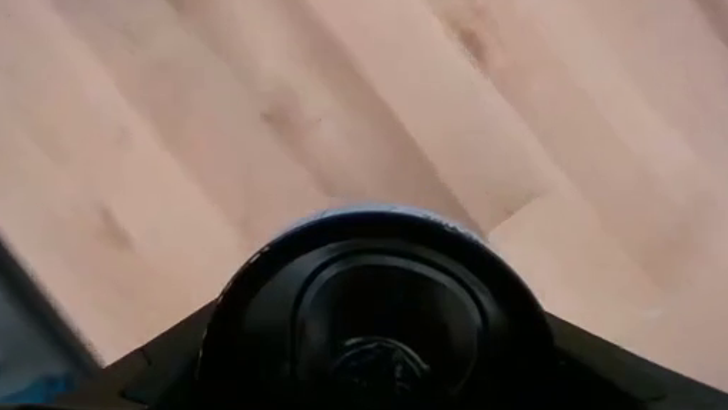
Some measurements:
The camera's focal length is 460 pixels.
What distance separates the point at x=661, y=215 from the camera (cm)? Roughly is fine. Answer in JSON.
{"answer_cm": 22}
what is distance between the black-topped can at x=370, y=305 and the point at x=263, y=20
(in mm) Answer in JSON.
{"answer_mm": 185}
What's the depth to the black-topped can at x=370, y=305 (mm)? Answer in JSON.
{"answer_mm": 76}
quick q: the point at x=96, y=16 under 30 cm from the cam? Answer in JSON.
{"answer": true}
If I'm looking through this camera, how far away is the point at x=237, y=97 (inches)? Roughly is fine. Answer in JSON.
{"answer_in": 9}
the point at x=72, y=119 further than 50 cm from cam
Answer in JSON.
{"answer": false}
